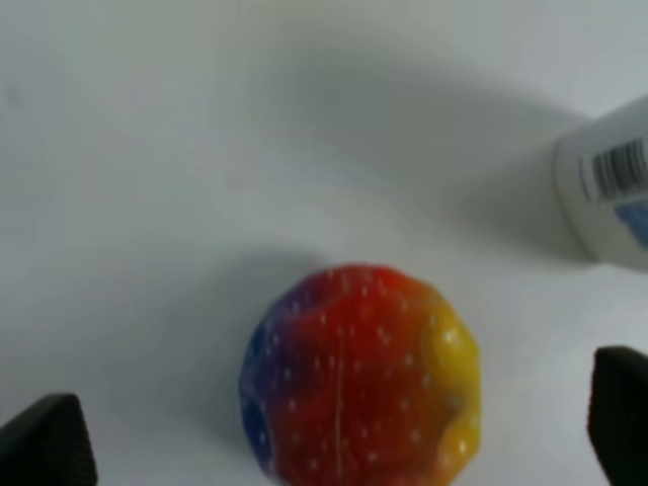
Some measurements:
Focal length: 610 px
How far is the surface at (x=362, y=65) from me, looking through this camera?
20.5 cm
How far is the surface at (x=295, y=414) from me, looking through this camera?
13.9 cm
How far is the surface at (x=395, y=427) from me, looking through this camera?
13.4 cm
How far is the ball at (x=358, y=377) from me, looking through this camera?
13.6 cm
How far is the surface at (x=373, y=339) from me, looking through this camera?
13.8 cm
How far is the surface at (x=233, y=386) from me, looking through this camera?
19.4 cm
